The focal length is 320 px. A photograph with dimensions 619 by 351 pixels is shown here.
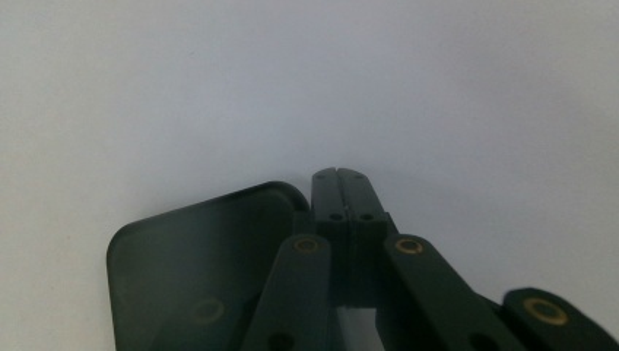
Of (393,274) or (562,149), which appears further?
(562,149)

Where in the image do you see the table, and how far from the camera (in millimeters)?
[438, 88], 115 millimeters

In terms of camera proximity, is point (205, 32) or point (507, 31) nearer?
point (507, 31)

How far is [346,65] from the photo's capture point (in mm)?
123

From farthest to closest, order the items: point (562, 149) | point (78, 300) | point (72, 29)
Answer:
point (72, 29), point (78, 300), point (562, 149)

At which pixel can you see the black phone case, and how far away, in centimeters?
(197, 263), 9.8 centimeters

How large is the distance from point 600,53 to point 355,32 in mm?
84

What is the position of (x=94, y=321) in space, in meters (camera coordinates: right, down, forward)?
(-0.085, 0.058, 0.125)

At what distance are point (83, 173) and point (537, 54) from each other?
0.605ft

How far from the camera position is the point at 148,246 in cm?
11.4

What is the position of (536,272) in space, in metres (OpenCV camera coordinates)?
(0.072, 0.031, 0.100)

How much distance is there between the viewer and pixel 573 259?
3.89 inches

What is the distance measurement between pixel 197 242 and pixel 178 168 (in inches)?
1.35

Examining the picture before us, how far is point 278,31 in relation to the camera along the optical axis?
0.430ft

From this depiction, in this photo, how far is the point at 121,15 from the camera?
0.481 feet

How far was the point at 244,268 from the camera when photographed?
0.300ft

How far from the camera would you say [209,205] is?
0.113 m

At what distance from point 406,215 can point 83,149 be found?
13.8 centimetres

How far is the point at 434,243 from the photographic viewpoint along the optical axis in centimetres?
10.7
